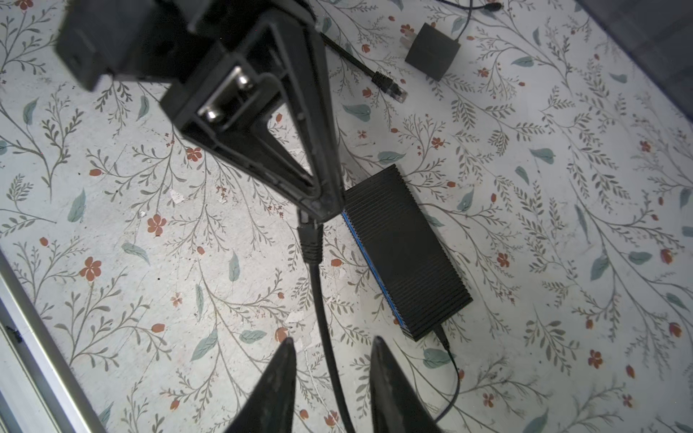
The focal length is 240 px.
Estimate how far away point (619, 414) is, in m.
0.241
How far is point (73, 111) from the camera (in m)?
0.246
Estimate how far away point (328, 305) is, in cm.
23.4
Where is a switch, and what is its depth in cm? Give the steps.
Location: (407, 247)
Opposite edges: (371, 271), (435, 234)
Apparent span = √((435 − 371)² + (271 − 234)²) = 74 px
Actual span ≈ 6.9 cm
Depth = focal length × actual span / apparent span = 240 × 6.9 / 74 = 22.4 cm
